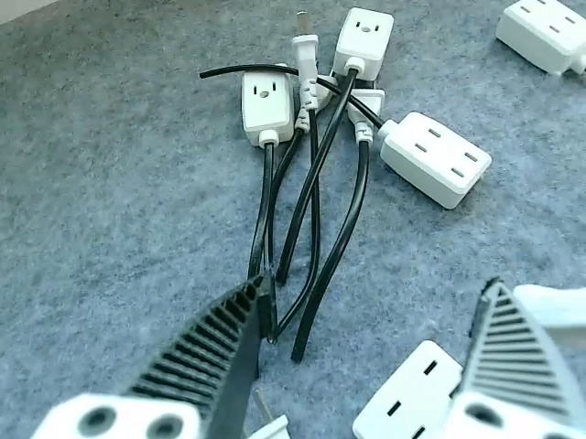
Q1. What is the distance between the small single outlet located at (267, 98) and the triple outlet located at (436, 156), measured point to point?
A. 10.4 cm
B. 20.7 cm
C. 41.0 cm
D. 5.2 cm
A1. A

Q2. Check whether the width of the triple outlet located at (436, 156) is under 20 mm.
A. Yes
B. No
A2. B

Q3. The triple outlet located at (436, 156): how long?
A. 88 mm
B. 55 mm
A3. B

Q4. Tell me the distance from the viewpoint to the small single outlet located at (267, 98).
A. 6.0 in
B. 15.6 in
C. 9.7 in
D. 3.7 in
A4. C

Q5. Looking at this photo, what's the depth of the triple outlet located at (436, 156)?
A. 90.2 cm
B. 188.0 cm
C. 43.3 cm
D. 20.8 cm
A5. D

